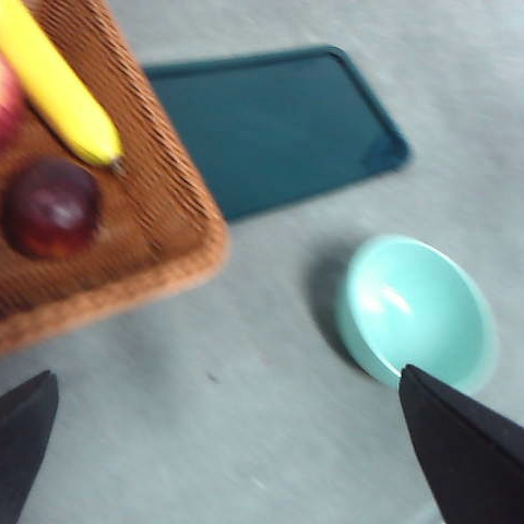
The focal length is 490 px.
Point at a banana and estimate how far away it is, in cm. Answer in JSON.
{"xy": [48, 79], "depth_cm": 34.8}
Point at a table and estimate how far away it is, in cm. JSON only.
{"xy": [202, 438], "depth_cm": 32.8}
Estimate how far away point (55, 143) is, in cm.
37.3
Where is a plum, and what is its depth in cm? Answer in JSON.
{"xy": [52, 205], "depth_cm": 28.9}
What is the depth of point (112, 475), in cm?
30.1
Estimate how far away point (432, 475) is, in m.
0.11
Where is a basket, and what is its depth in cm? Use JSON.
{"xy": [190, 224], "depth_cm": 33.8}
